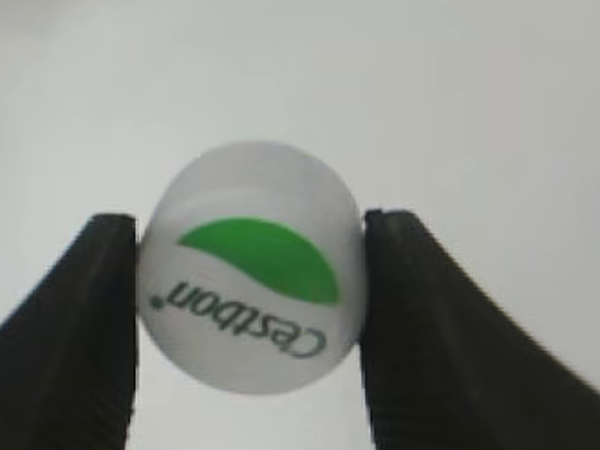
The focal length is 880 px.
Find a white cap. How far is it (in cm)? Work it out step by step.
Position in the image: (252, 273)
Edges: (252, 143), (252, 393)
Apparent size = 393 - 143 = 250 px
Physical size ~ 3.4 cm
Depth = focal length * physical size / apparent size = 880 * 3.4 / 250 = 12.0 cm
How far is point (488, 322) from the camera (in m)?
0.089
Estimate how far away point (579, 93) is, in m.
0.358
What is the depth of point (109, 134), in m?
0.347
